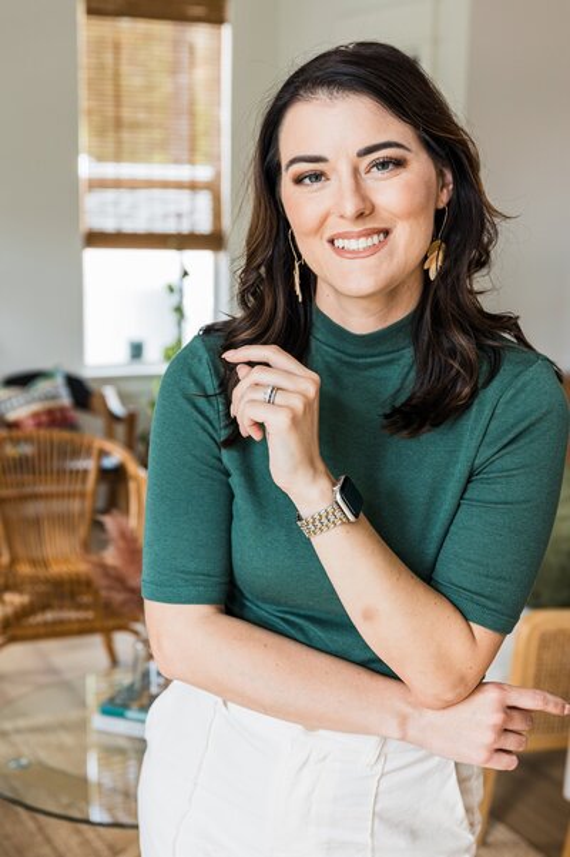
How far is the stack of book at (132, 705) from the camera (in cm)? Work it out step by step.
Endpoints: (152, 662), (120, 735)
True size ~ 19.4 cm
Size in the image = sqrt((152 - 120)**2 + (735 - 662)**2) = 80 px
Focal length ~ 1150 px
Distance = focal length * true size / size in the image = 1150 * 19.4 / 80 = 278.9 cm
